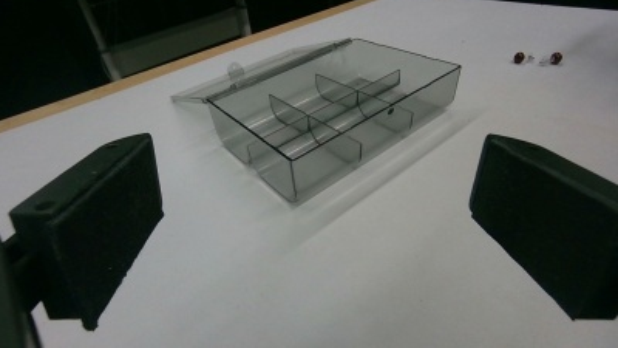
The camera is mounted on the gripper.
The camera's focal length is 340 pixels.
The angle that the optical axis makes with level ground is 39 deg.
